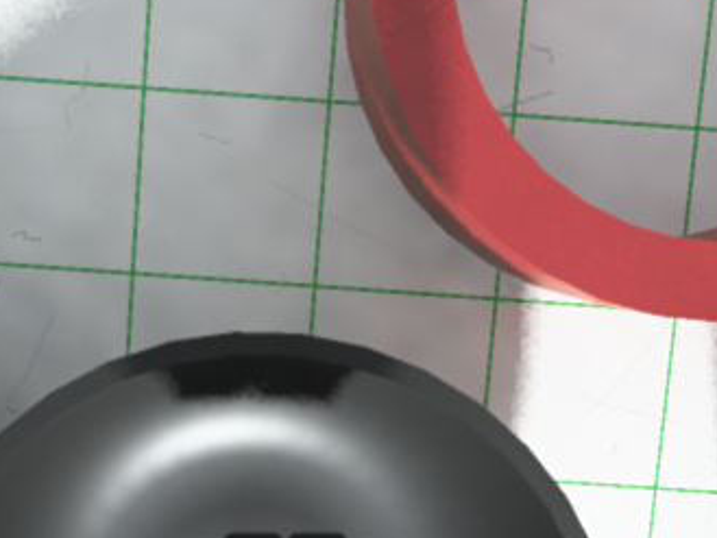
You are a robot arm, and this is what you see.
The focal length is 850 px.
Depth comparison of the spot at (432, 188) and the spot at (665, 53): the farther is the spot at (665, 53).
From the viewpoint of this photo, the spot at (77, 120) is 0.13 m away.
Seen from the camera, the bowl at pixel (205, 480) lies at a depth of 0.13 m.
From the viewpoint of this photo, the spot at (192, 83) is 0.13 m away.
Between the spot at (155, 255) and the bowl at pixel (205, 480), the distance is 0.04 m.
